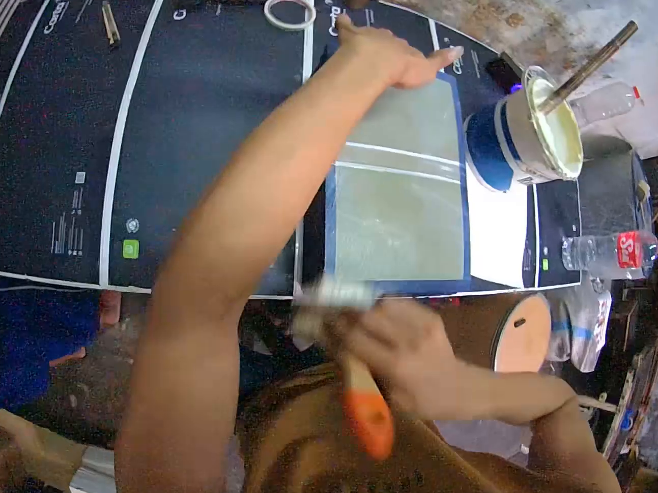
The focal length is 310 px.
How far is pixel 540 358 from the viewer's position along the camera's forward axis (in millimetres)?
1022

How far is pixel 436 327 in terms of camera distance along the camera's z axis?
0.226 m

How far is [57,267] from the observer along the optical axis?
329mm

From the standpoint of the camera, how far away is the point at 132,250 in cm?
36.6

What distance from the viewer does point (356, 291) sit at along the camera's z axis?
1.090ft

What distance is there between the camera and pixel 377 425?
20.8 centimetres

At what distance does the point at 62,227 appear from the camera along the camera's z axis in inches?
13.14
